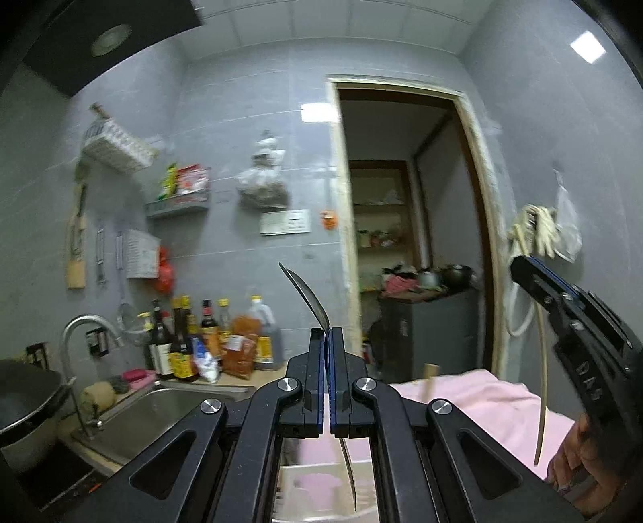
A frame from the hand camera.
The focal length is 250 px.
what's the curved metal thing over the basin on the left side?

It's a sink faucet.

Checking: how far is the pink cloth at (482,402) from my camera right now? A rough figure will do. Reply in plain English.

Seen from the camera, the pink cloth at (482,402) lies at a depth of 390 mm.

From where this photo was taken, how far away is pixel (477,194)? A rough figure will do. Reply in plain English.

From the viewpoint of this photo, pixel (477,194) is 1001 mm away.

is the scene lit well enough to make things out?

yes, it's evenly lit

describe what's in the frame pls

A gripper holds a shiny metal utensil in a grey-tiled kitchen with a sink, a row of bottles and an open doorway.

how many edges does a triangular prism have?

nine

